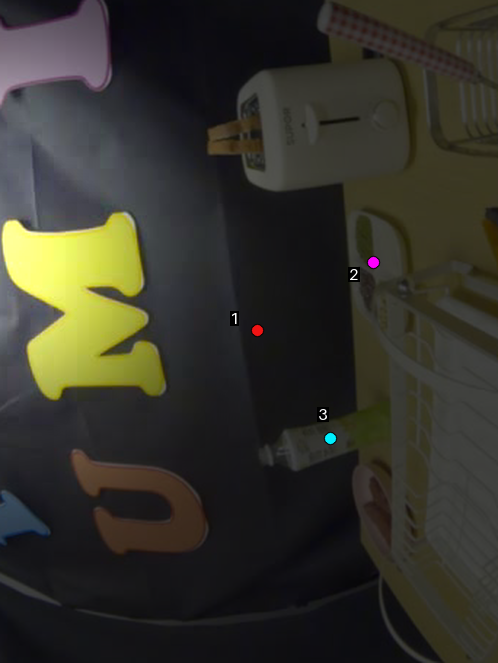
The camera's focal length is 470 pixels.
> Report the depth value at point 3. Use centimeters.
64.6 centimetres
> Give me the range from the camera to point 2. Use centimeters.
58.2 centimetres
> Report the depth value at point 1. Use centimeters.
83.8 centimetres
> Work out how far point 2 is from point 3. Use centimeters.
26.0 centimetres
